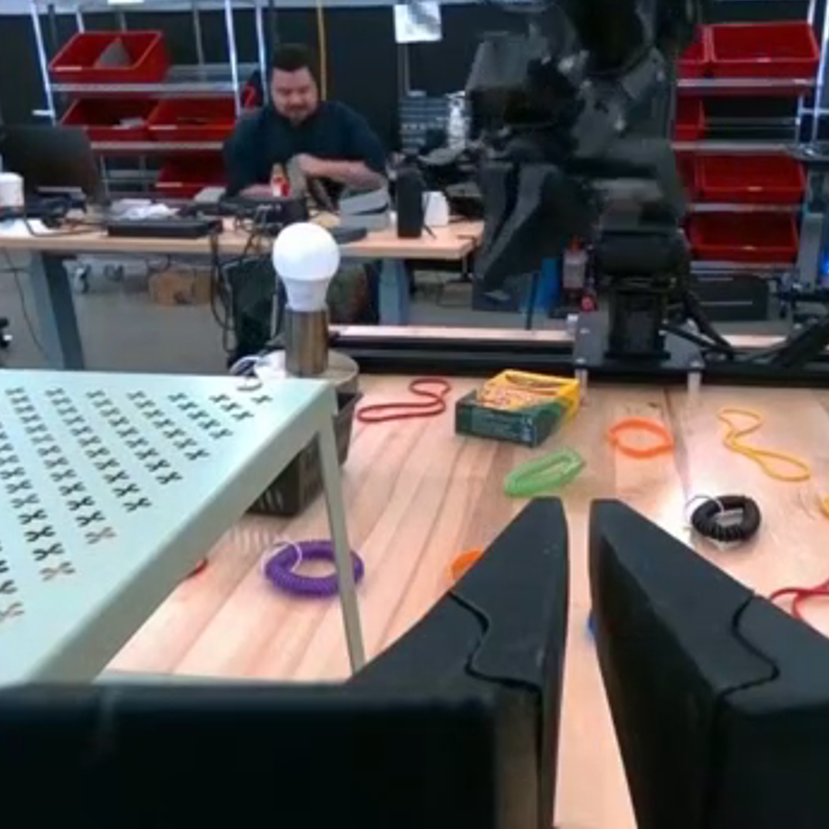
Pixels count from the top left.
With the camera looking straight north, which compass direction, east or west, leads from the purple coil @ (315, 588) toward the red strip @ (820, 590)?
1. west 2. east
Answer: 2
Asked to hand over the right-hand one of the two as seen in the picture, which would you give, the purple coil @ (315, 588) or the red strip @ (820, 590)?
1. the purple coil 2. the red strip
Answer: 2
